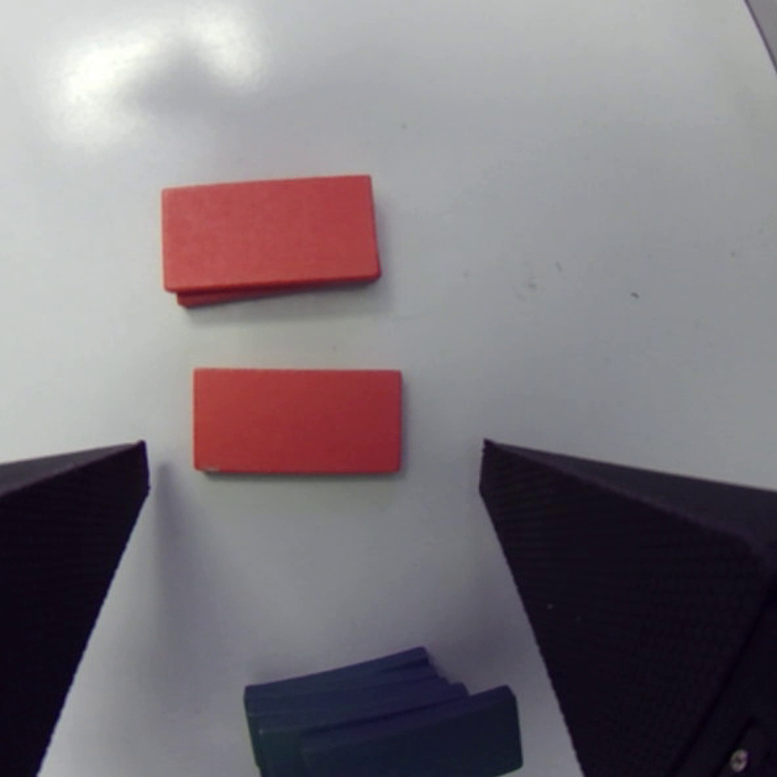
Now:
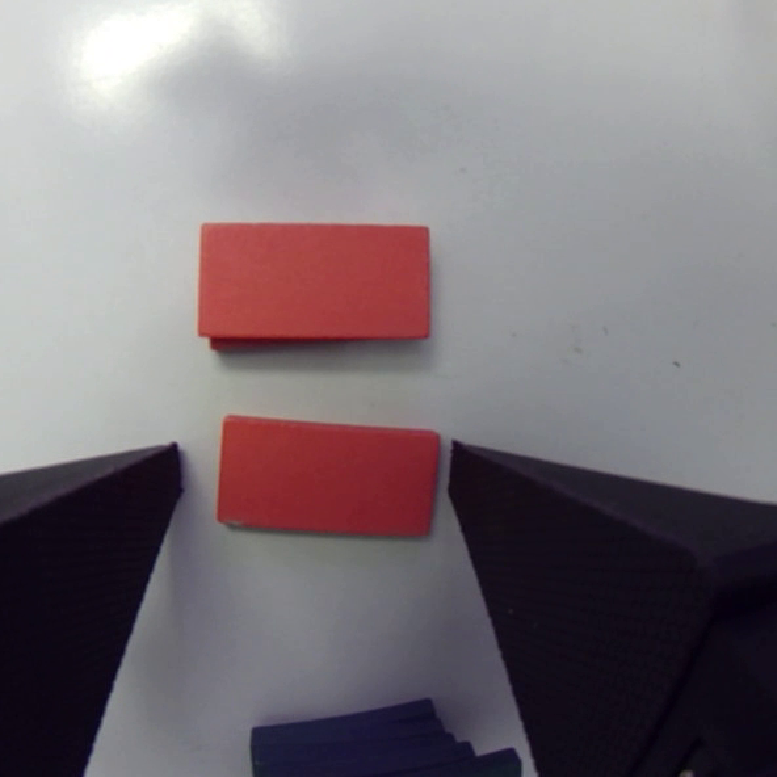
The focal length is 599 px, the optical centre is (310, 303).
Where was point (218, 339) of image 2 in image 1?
[183, 293]
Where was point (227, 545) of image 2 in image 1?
[206, 493]
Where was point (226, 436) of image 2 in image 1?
[197, 387]
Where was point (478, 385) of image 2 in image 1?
[436, 324]
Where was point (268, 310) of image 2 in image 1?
[228, 261]
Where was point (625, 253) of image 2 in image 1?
[570, 193]
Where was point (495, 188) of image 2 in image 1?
[436, 142]
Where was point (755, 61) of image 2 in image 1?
[689, 8]
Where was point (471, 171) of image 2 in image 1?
[412, 128]
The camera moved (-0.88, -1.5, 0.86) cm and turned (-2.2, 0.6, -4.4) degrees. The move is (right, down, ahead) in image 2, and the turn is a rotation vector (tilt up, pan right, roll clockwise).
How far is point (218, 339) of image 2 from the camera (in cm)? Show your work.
In image 1: (183, 293)
Lens distortion: small
Without the rotation = (183, 293) rotated by (2.2, -0.6, 4.4) degrees = (178, 260)
Shift in y = 260 - 339 = -79 px
Pixels from centre = 260 - 303 = -43 px
Depth = (focal length · move down - pixels from centre · move ahead) / shift = (599 · (-1.5) - (-43) · 0.86) / (-79) = (-898.5 - (-36.98)) / (-79) = -861.52 / (-79) = 10.9 cm
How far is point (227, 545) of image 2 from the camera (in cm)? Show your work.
In image 1: (206, 493)
Lens distortion: too large to triangulate
Estimated depth ≈ 11.3 cm
